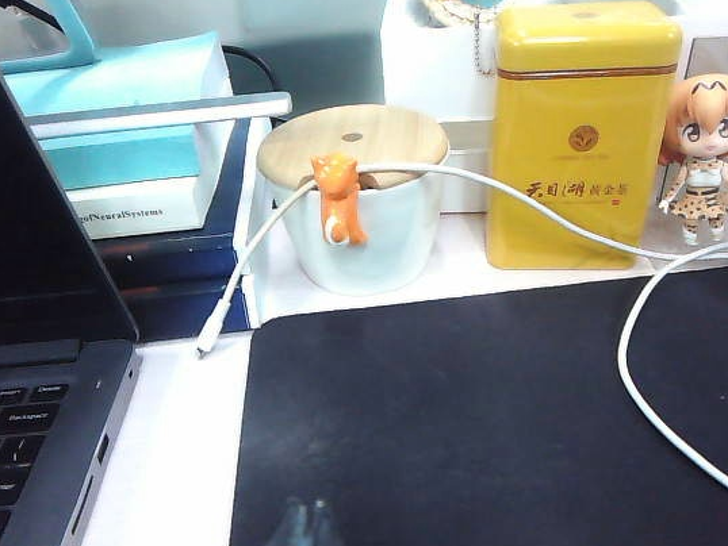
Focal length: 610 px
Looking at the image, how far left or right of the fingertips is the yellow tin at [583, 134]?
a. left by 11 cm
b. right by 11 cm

b. right by 11 cm

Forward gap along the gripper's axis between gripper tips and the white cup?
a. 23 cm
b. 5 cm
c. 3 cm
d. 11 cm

a. 23 cm

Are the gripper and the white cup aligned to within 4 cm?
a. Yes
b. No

b. No

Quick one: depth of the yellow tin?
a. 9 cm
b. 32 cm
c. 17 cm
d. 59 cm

b. 32 cm

